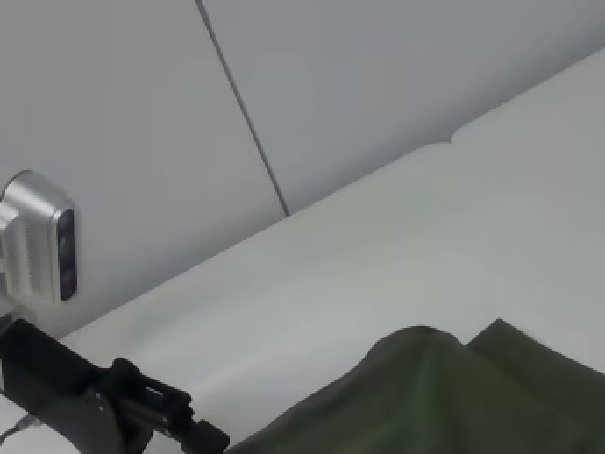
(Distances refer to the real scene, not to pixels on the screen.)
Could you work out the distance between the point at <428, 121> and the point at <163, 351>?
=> The distance separating the point at <428, 121> and the point at <163, 351> is roughly 13.9 in.
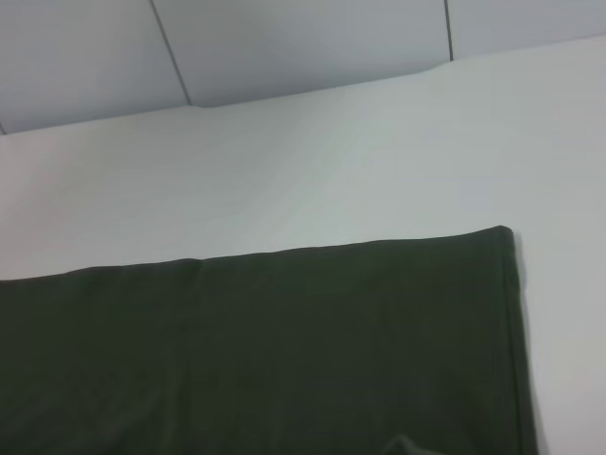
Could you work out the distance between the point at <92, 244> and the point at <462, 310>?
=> The distance separating the point at <92, 244> and the point at <462, 310> is roughly 15.5 in.
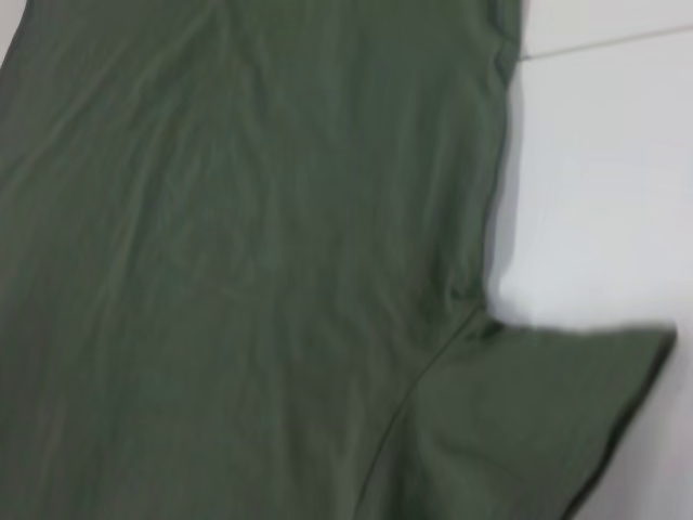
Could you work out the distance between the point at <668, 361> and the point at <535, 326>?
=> The distance separating the point at <668, 361> and the point at <535, 326> is roughly 2.1 in.
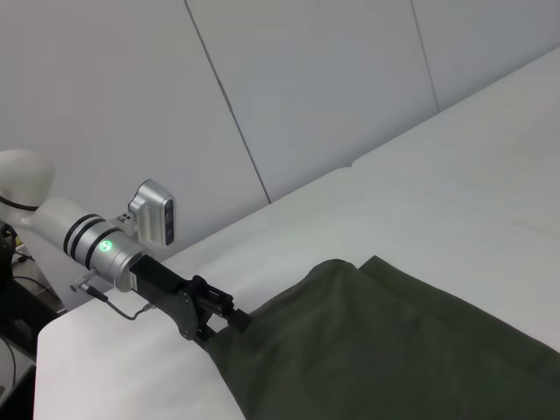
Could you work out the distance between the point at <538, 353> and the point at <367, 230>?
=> The distance separating the point at <538, 353> and the point at <367, 230> is roughly 12.7 in.
